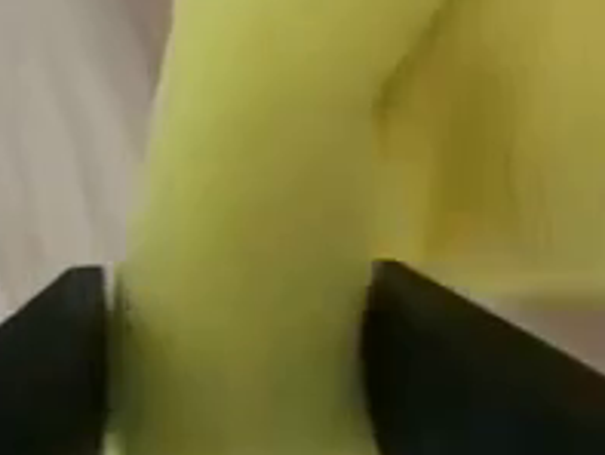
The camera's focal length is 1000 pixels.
is the camera less than 0.1 m away from the spot at <87, 136>
Yes or no?
Answer: no
The spot at <342, 23> or the spot at <44, 173>: which one is nearer the camera?
Answer: the spot at <342, 23>
Please tell me the depth of the spot at <127, 195> as seen from the camera. Report lengths in meters.
Answer: 0.169 m
Camera-to-spot at <170, 444> range, in meters?
Answer: 0.097 m
Find which of the spot at <247, 161> and the spot at <462, 269> lies farther from the camera.
Answer: the spot at <462, 269>
Judging from the image, how far is the spot at <462, 269> from the spot at <247, 161>, in meters?
Answer: 0.039 m
